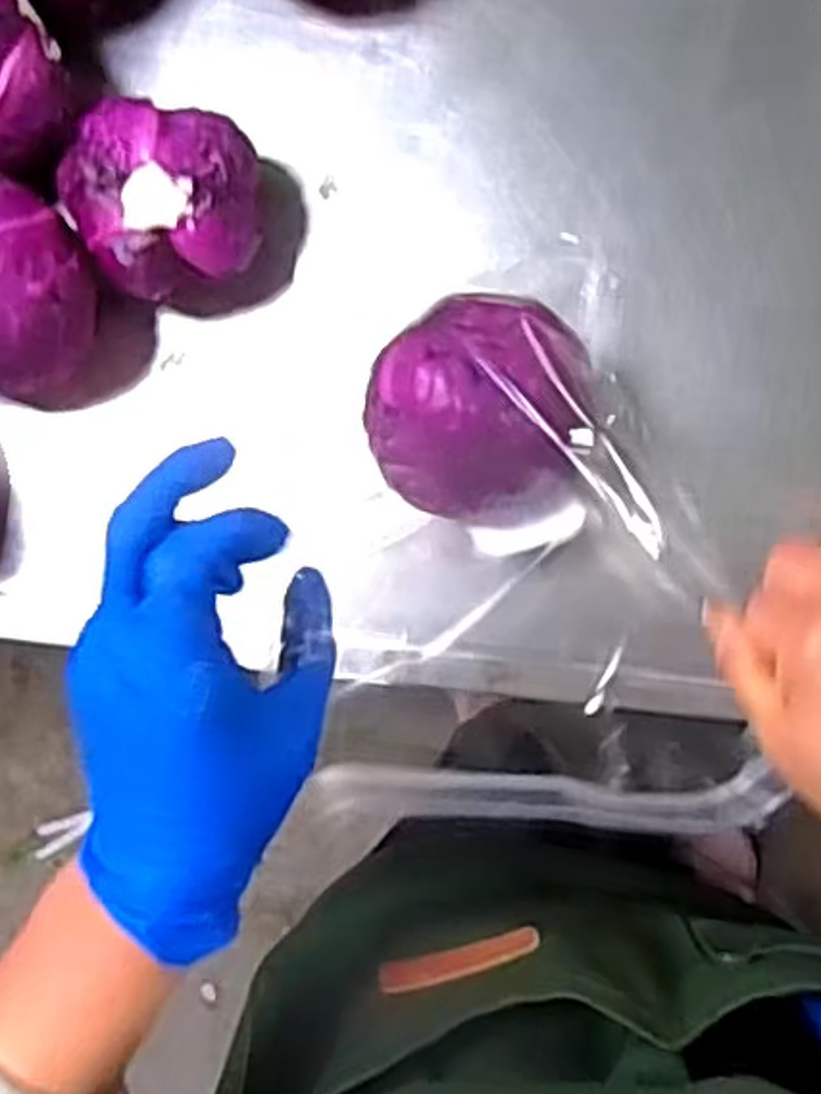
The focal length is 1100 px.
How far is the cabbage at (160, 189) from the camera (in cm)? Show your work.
Opposite edges: (58, 200), (263, 200)
Physical span ≈ 11.2 cm
Span in the image = 263 − 58 = 205 px
Distance from the camera = focal length × physical span / span in the image = 1100 × 11.2 / 205 = 60.1 cm
